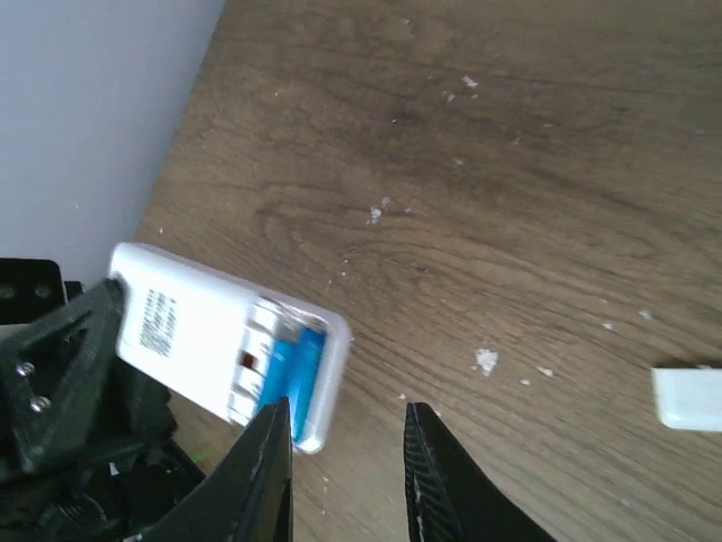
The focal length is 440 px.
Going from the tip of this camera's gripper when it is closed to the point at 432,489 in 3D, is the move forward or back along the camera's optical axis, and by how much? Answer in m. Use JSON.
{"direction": "back", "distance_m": 0.031}

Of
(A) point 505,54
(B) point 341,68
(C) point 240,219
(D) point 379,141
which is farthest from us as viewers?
(C) point 240,219

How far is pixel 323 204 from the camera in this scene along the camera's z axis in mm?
440

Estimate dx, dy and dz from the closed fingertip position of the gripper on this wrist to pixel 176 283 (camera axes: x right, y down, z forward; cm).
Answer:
(-7.7, -2.9, 8.6)

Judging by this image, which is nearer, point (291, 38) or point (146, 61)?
point (291, 38)

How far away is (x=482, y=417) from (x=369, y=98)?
307 millimetres

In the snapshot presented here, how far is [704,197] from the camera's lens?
0.923 ft

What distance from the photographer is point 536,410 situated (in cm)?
31.4

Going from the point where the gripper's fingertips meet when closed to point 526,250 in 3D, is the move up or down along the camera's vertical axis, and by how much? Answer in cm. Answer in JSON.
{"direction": "up", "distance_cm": 5.0}

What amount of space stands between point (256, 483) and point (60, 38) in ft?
2.057

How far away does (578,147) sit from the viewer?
0.325 m

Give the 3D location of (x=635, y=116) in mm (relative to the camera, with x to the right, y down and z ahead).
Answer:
(196, -109, 308)

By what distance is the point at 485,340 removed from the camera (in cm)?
34.0

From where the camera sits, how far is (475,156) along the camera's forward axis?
365 mm

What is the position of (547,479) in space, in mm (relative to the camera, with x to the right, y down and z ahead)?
(132, 145, 304)

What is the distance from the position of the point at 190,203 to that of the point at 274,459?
525 millimetres

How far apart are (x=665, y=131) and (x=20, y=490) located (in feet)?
1.391

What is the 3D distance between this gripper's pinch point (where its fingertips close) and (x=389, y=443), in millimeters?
295

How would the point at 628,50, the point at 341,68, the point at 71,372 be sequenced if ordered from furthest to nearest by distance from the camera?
the point at 341,68 → the point at 628,50 → the point at 71,372

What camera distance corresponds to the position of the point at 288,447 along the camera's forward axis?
9.1 centimetres

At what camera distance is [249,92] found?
52.2 centimetres

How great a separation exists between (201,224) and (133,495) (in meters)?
0.298

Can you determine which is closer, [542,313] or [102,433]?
[102,433]

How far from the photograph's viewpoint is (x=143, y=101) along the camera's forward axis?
60.2 centimetres

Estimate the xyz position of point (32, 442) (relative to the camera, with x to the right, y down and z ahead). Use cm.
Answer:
(-14.5, 7.6, 19.3)

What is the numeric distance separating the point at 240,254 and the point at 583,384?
356 mm

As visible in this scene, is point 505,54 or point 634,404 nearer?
point 634,404
